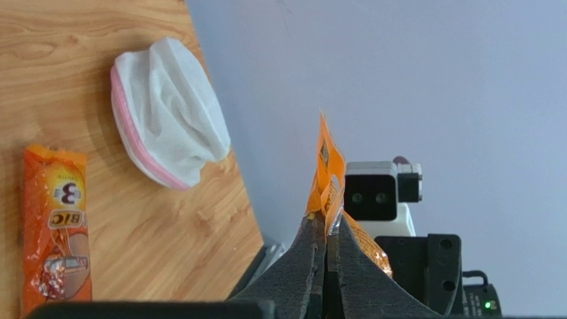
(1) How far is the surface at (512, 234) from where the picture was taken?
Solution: 0.71 metres
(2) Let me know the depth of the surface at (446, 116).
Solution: 0.69 metres
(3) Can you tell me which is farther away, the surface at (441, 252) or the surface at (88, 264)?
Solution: the surface at (88, 264)
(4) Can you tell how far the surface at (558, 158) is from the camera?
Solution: 0.66 metres
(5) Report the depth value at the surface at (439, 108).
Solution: 0.68 metres
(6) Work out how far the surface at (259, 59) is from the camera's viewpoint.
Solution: 0.74 metres
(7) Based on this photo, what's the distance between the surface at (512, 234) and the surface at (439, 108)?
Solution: 0.26 metres
